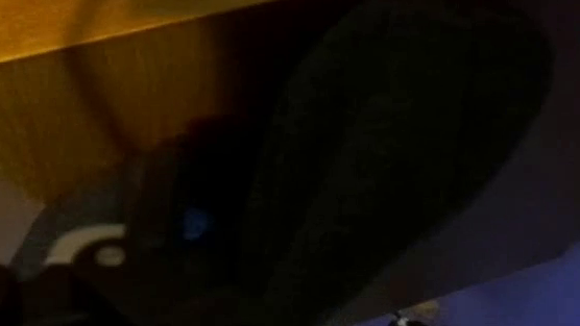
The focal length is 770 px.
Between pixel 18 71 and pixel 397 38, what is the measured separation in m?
0.115

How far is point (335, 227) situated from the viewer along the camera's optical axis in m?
0.248

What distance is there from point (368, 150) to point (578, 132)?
221 millimetres

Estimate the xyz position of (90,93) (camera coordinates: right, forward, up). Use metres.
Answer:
(-0.063, 0.238, 0.022)

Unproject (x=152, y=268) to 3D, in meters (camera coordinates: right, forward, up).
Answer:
(-0.021, 0.115, -0.016)

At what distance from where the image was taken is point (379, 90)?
24.1 centimetres

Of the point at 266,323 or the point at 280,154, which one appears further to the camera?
the point at 280,154

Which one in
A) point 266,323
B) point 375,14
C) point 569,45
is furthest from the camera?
point 569,45

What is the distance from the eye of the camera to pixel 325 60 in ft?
0.796

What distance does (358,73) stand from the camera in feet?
0.791

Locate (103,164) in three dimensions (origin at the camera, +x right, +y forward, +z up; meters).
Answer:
(-0.067, 0.272, 0.000)

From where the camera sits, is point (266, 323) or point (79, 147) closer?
point (266, 323)

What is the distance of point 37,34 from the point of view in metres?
0.219

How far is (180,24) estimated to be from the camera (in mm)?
227

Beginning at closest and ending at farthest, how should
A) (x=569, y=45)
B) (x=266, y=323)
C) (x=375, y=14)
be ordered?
1. (x=266, y=323)
2. (x=375, y=14)
3. (x=569, y=45)

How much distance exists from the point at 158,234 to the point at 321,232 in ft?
0.412

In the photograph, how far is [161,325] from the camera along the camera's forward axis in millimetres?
95

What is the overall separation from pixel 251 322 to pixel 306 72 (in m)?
0.158

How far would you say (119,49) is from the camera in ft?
0.744

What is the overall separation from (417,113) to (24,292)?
15.8 centimetres

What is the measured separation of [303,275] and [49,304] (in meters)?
0.142

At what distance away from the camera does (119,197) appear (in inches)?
10.99
